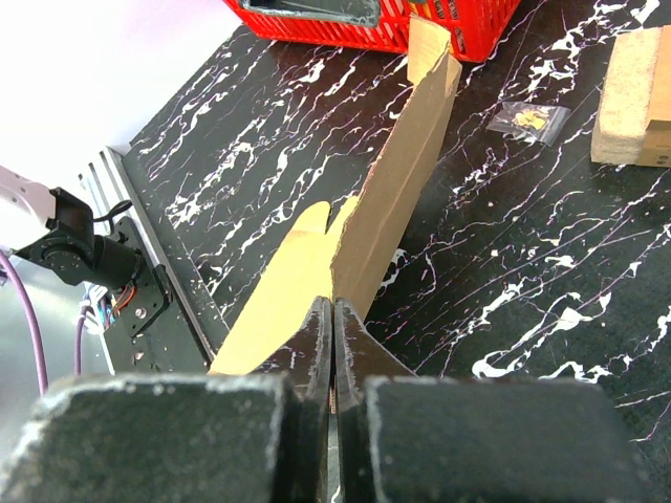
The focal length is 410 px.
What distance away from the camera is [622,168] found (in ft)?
1.114

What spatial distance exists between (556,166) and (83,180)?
764mm

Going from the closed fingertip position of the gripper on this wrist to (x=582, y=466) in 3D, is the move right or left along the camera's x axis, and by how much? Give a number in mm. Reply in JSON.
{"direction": "right", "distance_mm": 20}

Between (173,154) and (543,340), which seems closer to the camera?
(543,340)

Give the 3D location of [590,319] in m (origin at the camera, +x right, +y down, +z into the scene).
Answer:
(0.192, 0.048, 0.311)

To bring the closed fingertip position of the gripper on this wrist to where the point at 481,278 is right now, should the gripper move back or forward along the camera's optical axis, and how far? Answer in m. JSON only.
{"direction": "forward", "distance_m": 0.210}

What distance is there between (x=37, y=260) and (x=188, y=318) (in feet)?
0.576

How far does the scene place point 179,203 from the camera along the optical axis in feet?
1.937

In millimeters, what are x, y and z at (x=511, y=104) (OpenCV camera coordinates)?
(169, -150, 402)

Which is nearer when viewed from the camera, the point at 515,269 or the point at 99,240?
the point at 515,269

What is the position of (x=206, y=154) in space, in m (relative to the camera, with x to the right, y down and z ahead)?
(-0.197, -0.150, 0.605)

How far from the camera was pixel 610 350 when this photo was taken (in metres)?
0.298

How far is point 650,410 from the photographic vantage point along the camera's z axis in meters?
0.276

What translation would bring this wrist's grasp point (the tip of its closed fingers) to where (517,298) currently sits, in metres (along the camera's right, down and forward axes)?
(0.150, 0.016, 0.191)

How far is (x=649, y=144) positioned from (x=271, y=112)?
440mm

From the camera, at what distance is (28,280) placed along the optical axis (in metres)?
0.702

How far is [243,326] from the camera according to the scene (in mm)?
422

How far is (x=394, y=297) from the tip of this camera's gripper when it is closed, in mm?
247

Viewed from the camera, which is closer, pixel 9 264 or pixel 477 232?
pixel 477 232

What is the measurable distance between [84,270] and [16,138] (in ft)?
1.168

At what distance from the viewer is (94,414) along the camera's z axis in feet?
0.106

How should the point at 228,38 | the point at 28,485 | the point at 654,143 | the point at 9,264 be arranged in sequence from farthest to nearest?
1. the point at 228,38
2. the point at 9,264
3. the point at 654,143
4. the point at 28,485

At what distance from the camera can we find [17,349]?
0.637 meters

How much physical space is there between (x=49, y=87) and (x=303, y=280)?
1.813 feet

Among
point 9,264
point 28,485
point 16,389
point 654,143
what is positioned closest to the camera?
point 28,485

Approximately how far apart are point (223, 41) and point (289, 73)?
0.673ft

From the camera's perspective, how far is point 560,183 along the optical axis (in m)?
0.358
